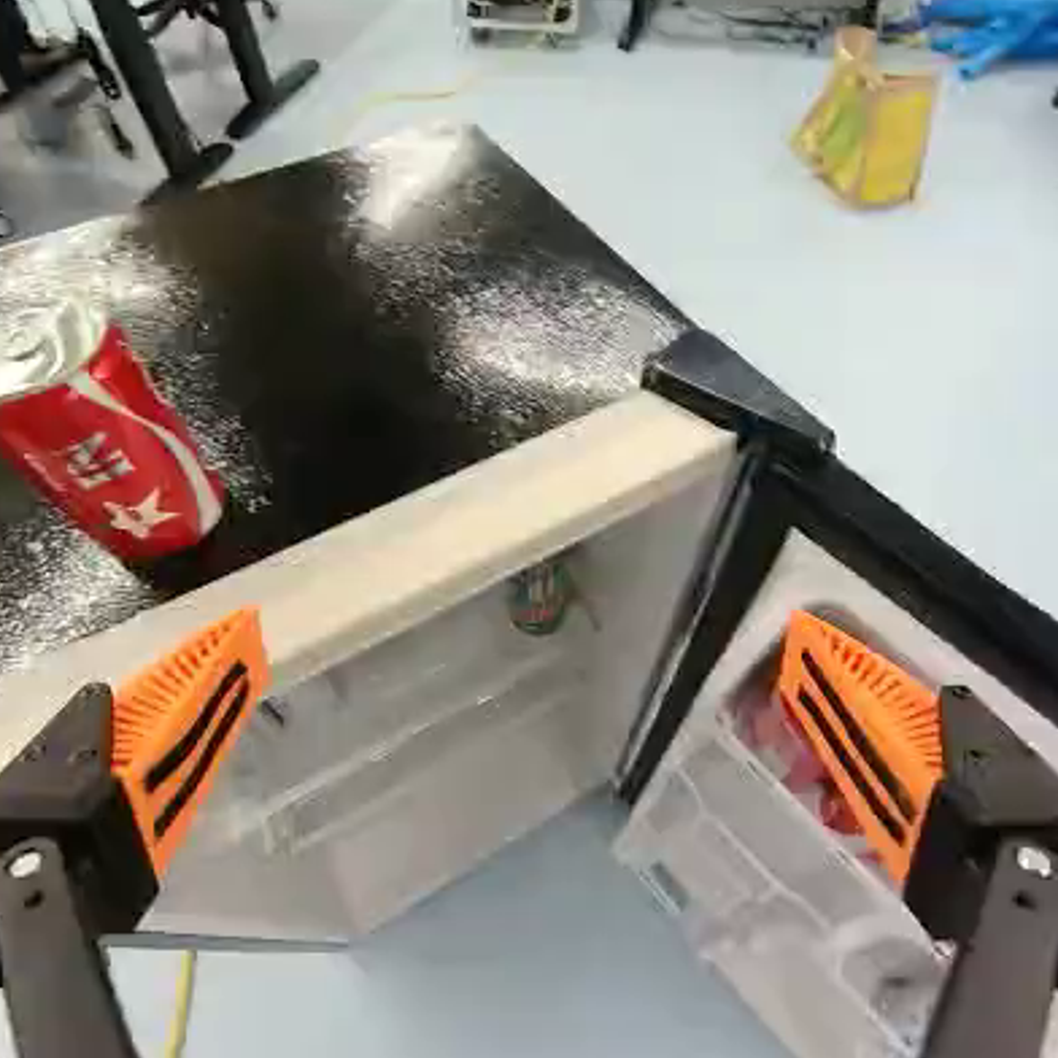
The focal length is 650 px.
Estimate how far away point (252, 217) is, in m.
0.462
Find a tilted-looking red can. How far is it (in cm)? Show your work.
Location: (101, 441)
Opposite edges: (37, 482), (148, 371)
Span in the image = √((148 − 37)² + (482 − 371)²) = 157 px
Actual span ≈ 6.1 cm
Distance = focal length × actual span ÷ span in the image = 650 × 6.1 ÷ 157 = 25.3 cm
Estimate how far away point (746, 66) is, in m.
2.497
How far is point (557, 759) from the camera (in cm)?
87.3
